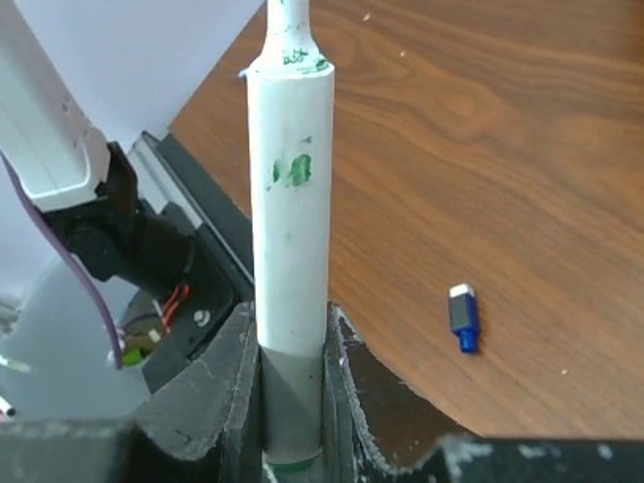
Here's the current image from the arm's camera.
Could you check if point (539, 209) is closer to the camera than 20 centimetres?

no

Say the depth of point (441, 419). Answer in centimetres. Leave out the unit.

8.2

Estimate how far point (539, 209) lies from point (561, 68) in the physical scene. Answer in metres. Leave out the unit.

0.105

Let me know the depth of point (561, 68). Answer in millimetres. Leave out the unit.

406

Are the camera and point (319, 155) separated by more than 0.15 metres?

no

